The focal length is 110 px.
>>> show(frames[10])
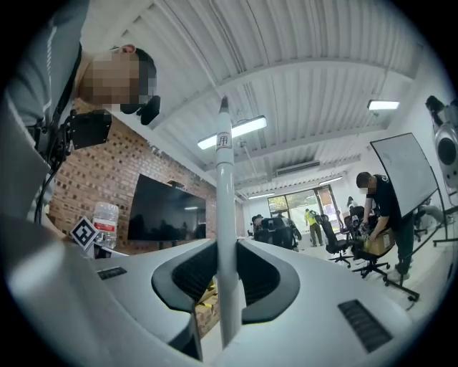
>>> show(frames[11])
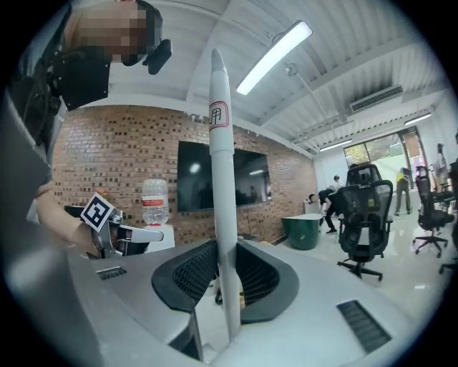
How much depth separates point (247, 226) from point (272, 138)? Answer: About 3.1 feet
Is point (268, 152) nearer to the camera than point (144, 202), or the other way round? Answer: Point (144, 202)
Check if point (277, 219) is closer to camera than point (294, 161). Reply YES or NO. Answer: YES
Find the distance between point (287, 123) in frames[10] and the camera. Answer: About 7.1 feet
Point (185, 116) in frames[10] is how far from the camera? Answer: About 6.4 feet
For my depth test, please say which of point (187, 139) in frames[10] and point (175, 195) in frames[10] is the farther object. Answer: Point (187, 139) in frames[10]
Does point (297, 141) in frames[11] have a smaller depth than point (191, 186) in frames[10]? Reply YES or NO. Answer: NO
